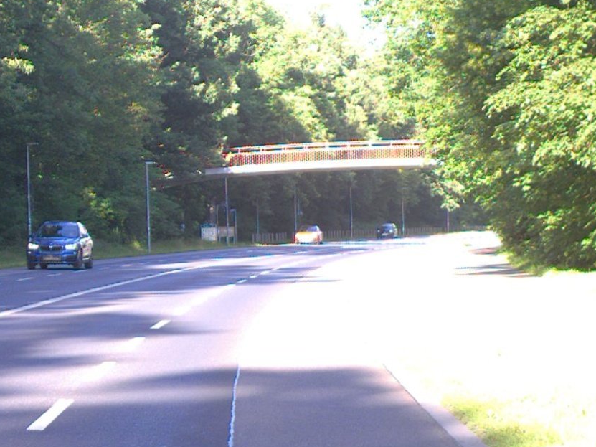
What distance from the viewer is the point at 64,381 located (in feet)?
78.7

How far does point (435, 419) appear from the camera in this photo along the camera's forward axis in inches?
788

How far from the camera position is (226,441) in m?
17.6

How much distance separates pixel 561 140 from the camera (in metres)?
54.2

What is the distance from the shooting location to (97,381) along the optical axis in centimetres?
2410

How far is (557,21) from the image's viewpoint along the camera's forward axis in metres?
50.7

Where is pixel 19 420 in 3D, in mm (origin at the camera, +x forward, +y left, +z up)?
(18998, 2164, -1518)

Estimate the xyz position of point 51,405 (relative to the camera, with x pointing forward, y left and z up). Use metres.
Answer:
(20.76, 2.08, -1.53)

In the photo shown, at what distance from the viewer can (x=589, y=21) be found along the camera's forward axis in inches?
2001

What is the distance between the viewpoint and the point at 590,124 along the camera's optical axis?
175ft

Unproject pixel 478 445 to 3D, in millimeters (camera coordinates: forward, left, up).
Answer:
(17750, -1300, -1590)

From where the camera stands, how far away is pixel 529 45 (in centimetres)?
5215
